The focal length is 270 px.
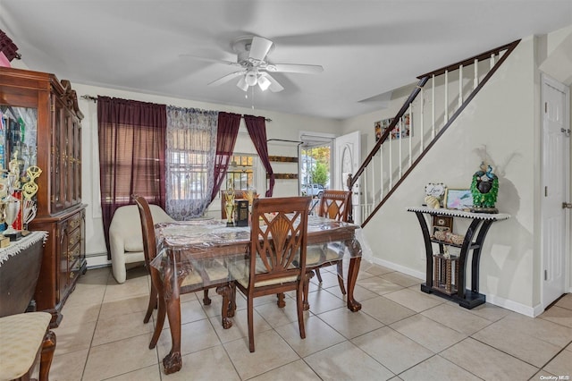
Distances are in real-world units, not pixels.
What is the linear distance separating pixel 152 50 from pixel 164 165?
175cm

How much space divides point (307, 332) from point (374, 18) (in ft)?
8.41

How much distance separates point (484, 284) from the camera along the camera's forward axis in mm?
2711

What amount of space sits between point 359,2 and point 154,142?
10.7 ft

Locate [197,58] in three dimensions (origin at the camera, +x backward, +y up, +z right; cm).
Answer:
(-229, 112, -75)

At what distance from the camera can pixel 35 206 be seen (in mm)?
2264

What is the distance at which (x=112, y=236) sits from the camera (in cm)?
327

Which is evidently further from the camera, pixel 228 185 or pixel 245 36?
pixel 228 185

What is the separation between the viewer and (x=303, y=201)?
1.97 m

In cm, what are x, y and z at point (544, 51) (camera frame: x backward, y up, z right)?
(-240, 123, 230)

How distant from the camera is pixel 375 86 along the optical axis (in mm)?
3742

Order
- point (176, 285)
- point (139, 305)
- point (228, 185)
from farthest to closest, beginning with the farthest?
point (228, 185) → point (139, 305) → point (176, 285)

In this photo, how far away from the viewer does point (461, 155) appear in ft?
9.49

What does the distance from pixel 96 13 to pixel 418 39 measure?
2.74 m

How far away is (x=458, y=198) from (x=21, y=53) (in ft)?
15.5

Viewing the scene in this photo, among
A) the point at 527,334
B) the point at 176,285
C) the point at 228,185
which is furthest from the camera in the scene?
the point at 228,185

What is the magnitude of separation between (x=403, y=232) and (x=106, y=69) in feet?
13.4

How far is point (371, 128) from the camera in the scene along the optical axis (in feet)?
17.0

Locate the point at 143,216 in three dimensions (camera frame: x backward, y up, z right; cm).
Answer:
(-197, -19, -104)

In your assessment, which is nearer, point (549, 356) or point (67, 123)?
point (549, 356)

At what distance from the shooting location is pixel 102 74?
329cm

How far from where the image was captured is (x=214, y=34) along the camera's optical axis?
93.7 inches

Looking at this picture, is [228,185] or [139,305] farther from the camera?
[228,185]
